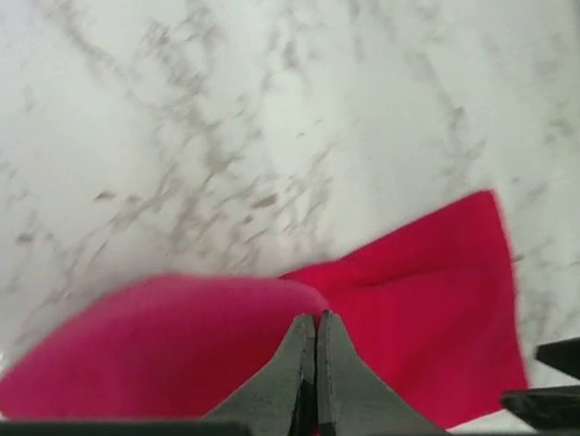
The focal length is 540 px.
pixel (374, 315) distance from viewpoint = 463 millimetres
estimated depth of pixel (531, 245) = 557 millimetres
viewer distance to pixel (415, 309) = 482 millimetres
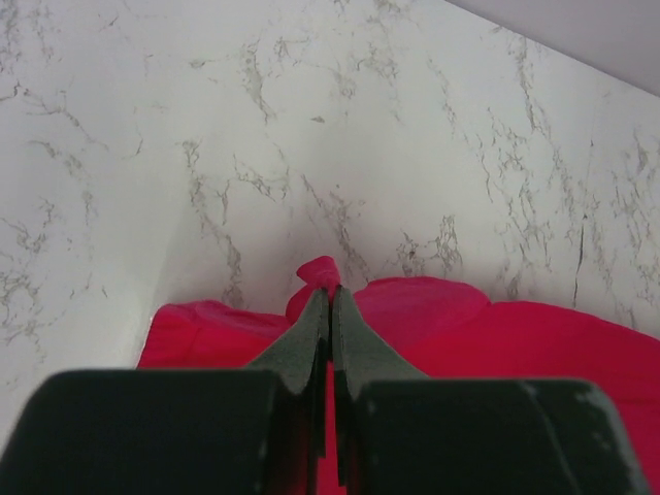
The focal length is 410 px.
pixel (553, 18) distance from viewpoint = 403 millimetres
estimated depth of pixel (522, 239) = 397 millimetres
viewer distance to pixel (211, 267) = 321 millimetres
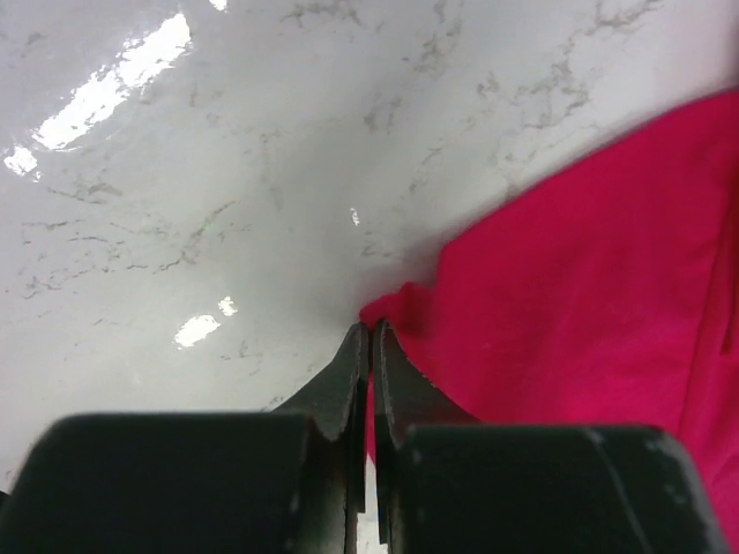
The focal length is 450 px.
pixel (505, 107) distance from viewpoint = 132 millimetres
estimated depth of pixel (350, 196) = 134 millimetres
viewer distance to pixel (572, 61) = 131 millimetres
